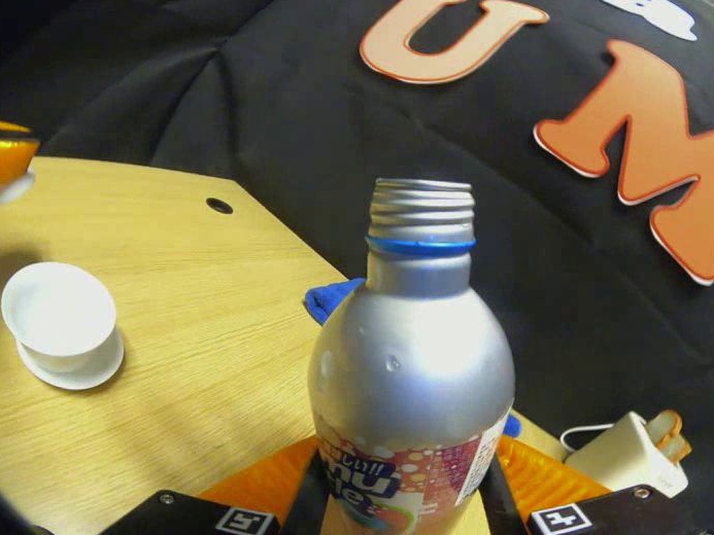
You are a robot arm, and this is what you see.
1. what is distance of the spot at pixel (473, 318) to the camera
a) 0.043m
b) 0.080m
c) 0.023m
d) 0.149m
b
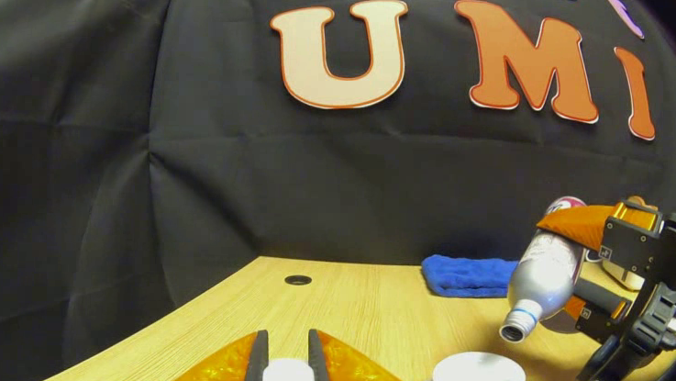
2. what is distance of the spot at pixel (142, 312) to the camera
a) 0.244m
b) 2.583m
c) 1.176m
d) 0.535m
d
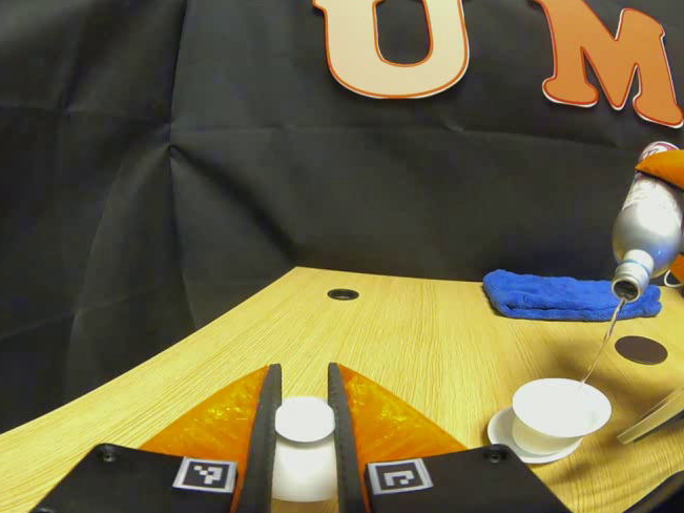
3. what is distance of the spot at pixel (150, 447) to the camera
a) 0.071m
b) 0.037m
a
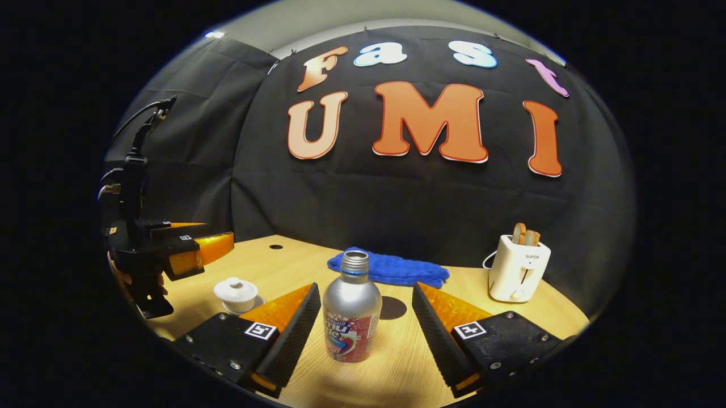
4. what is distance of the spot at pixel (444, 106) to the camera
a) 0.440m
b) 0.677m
a
